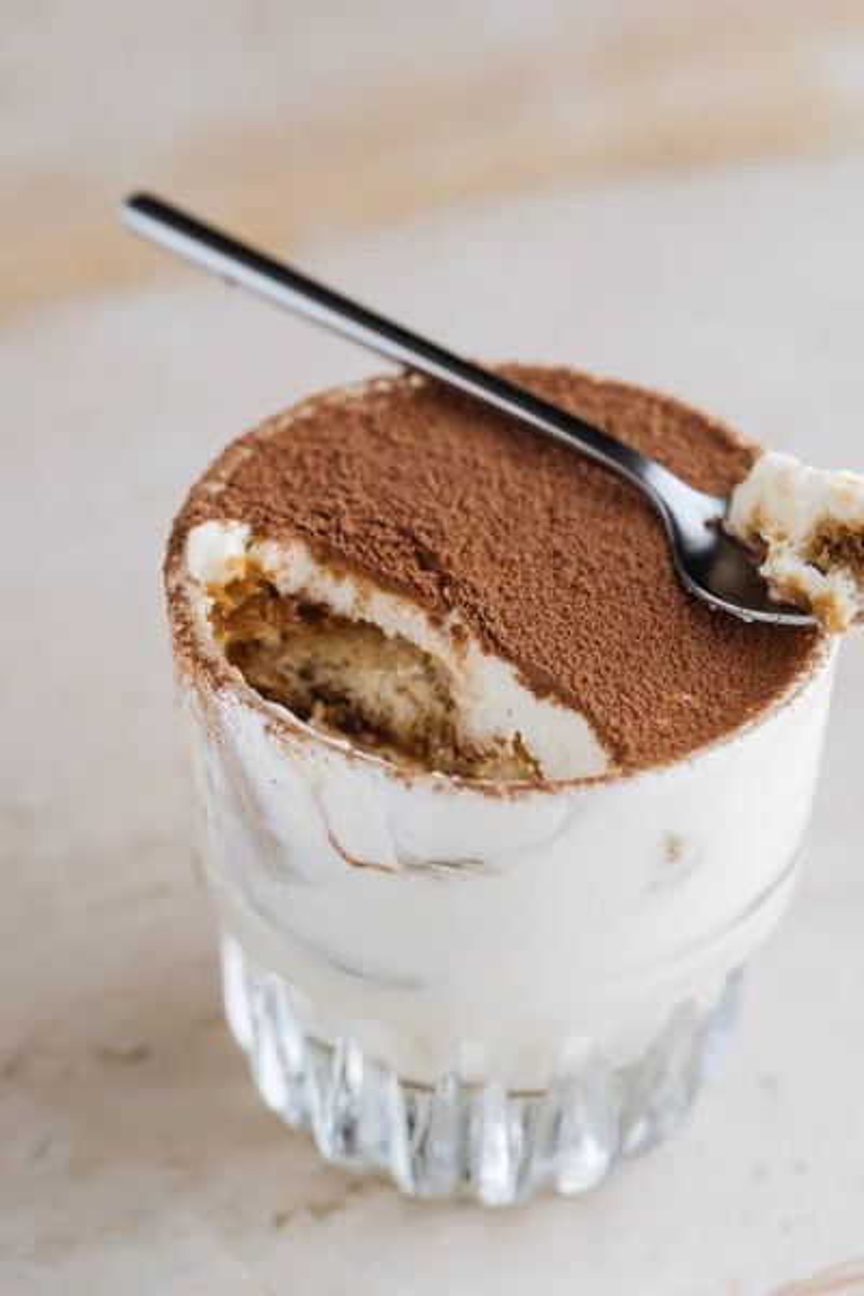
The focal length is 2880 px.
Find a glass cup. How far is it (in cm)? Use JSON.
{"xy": [484, 929], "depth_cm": 35.0}
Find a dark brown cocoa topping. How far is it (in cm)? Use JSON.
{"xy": [519, 547], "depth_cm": 37.7}
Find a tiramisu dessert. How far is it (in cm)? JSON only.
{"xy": [484, 776], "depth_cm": 37.9}
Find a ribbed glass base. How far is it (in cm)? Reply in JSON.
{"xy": [461, 1111], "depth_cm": 39.2}
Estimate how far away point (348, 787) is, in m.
0.34
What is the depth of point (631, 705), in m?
0.35
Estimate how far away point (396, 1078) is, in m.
0.39
